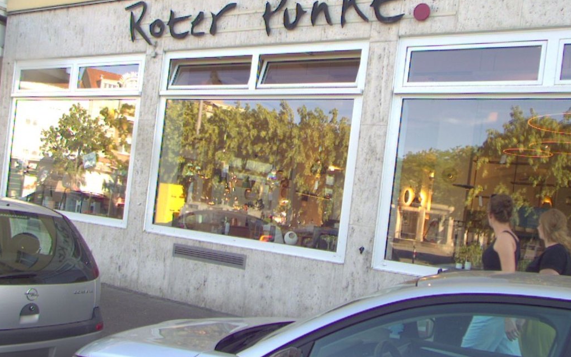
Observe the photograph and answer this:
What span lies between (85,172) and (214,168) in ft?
35.1

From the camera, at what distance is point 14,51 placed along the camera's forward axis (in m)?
10.2

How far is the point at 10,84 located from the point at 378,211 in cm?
743

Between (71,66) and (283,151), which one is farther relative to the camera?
(283,151)

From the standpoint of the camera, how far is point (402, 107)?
21.2ft

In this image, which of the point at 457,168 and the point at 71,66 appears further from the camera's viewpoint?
the point at 457,168

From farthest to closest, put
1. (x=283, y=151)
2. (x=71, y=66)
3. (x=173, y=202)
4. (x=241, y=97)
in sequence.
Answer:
(x=283, y=151) → (x=71, y=66) → (x=173, y=202) → (x=241, y=97)

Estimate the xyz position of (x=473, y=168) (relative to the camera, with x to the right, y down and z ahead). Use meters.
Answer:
(3.87, -0.19, 11.55)

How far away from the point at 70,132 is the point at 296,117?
5.86 meters

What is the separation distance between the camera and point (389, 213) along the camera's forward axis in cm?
641

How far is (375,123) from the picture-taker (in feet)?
21.5

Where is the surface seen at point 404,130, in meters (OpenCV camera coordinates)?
(1.45, -0.55, 6.81)

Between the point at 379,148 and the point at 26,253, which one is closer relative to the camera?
the point at 26,253

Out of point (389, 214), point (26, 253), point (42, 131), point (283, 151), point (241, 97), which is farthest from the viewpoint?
point (283, 151)

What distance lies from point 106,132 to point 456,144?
30.5ft

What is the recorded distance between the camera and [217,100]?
779 cm

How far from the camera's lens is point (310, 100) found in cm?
705

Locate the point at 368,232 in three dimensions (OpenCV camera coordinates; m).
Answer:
(0.97, 0.61, 6.44)

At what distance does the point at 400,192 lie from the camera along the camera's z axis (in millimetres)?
6895

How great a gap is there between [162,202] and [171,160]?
638mm

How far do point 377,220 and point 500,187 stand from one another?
45.1ft

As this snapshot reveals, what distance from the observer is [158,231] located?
8092 mm

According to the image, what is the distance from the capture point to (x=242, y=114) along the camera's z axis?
15.4 m
